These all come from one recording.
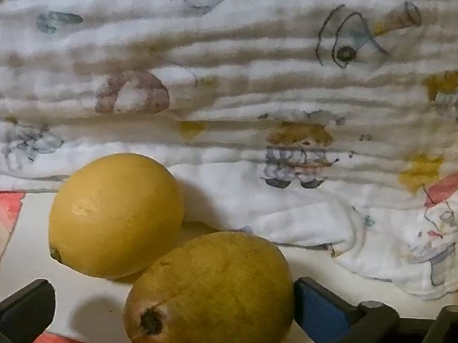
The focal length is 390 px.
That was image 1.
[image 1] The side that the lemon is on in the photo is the left.
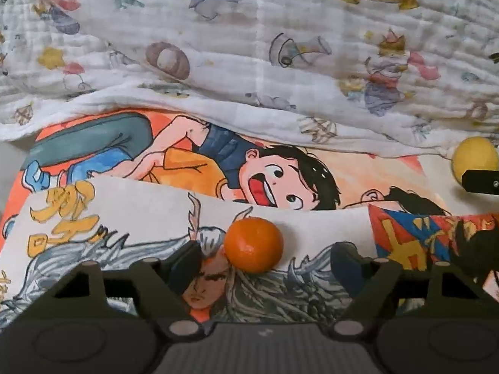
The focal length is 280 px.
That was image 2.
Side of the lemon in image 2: right.
